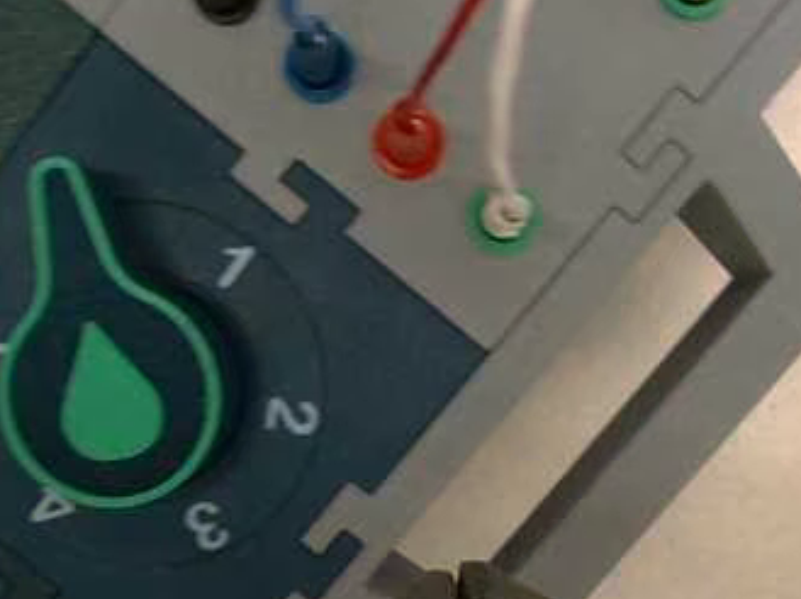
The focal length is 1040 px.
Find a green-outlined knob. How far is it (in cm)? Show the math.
Location: (108, 373)
Opposite edges: (21, 323), (215, 354)
Span in pixels = sqrt((215 - 21)**2 + (354 - 323)**2) = 196 px
Actual span ~ 3.7 cm
Distance from the camera = focal length * actual span / span in pixels = 1040 * 3.7 / 196 = 19.6 cm
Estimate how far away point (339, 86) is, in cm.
20.2
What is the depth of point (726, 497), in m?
0.295
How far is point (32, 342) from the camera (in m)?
0.193
